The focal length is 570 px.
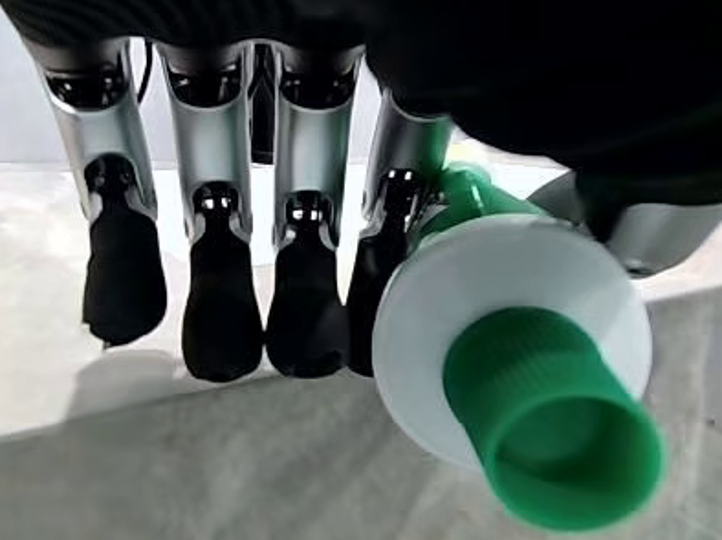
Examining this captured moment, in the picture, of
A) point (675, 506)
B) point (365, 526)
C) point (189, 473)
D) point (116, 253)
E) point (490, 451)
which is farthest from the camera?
point (675, 506)

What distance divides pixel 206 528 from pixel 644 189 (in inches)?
5.05

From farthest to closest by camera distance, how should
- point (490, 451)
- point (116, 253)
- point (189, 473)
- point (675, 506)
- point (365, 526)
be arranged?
point (675, 506) → point (365, 526) → point (189, 473) → point (116, 253) → point (490, 451)

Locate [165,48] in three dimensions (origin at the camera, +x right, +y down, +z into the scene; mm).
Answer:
(-35, -40, 98)

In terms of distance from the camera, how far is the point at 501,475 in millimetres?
78

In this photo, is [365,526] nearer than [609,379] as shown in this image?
No

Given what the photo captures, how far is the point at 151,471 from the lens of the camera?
5.27 inches

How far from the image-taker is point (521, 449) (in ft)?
0.262

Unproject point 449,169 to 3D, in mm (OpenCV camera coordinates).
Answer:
(22, -25, 145)

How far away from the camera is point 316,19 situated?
0.074 meters

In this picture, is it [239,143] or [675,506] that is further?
[675,506]

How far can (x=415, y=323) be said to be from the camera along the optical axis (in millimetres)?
95

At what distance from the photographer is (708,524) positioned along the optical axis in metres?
0.305

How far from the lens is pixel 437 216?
0.416 feet

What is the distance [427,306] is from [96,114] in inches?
3.09

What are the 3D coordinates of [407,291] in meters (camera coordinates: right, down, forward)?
(0.007, 0.004, 0.093)

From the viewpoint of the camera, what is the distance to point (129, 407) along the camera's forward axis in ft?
0.421

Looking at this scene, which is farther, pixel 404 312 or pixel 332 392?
pixel 332 392

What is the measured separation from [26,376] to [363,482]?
0.102 meters

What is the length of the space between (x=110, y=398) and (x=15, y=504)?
3.0 centimetres

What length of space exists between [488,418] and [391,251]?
0.061 meters

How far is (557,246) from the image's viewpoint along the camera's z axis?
0.094 meters
